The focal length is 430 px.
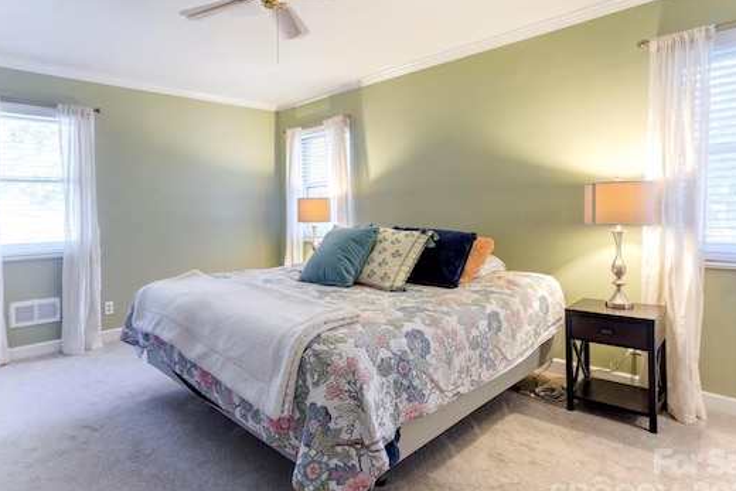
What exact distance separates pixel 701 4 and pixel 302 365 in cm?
294

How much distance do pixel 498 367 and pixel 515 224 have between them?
1355 mm

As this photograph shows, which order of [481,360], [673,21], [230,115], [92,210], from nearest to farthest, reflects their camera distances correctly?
[481,360] < [673,21] < [92,210] < [230,115]

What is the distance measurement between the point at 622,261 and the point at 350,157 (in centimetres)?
268

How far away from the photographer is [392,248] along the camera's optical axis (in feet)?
9.38

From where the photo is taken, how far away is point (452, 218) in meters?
3.68

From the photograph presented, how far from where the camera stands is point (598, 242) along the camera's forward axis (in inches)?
116

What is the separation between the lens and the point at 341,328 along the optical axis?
5.79 ft

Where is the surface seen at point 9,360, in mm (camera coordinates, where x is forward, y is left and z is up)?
(3405, 2943, -938)

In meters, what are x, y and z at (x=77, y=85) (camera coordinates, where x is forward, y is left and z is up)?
(3.70, 2.64, 1.45)

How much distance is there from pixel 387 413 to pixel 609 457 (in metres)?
1.26

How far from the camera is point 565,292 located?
309 cm

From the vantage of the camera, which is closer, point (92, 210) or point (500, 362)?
point (500, 362)

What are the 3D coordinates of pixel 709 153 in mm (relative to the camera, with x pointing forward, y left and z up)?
(2518, -1934, 526)

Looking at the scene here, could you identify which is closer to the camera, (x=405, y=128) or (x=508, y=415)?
(x=508, y=415)

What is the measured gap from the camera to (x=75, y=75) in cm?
367

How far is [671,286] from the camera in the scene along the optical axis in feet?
8.42

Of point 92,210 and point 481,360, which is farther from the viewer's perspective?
point 92,210

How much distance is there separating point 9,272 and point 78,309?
60 centimetres

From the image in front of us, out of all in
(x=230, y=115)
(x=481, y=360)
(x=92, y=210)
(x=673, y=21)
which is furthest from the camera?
(x=230, y=115)

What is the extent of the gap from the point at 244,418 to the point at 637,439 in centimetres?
199

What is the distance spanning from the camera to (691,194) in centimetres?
249

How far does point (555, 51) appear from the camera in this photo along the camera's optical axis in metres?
3.03
